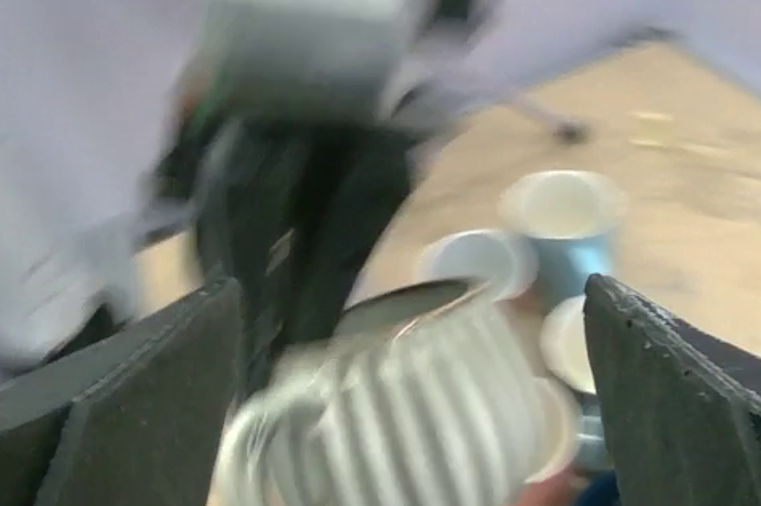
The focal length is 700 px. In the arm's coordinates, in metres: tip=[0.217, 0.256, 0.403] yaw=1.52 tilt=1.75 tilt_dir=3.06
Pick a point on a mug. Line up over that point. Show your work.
Mug: pixel (382, 453)
Going straight down, the gripper lands: below the image
Offset right in the image ≈ -0.020 m
Offset up in the image ≈ 0.014 m
Image right, in the arm's axes = (cos(yaw), sin(yaw)) = (cos(1.52), sin(1.52)) = (0.051, 0.999)
Image up, in the arm's axes = (-sin(yaw), cos(yaw)) = (-0.999, 0.051)
Move = offset right × image right + offset up × image up = -0.020 × (0.051, 0.999) + 0.014 × (-0.999, 0.051) = (-0.015, -0.019) m
Goal = tip + move = (0.217, 0.256) + (-0.015, -0.019) = (0.202, 0.237) m
Length of the move = √((-0.015)² + (-0.019)²) = 0.024 m
Lined up to begin with (within 0.02 m)? 0.024 ≥ 0.02, so no
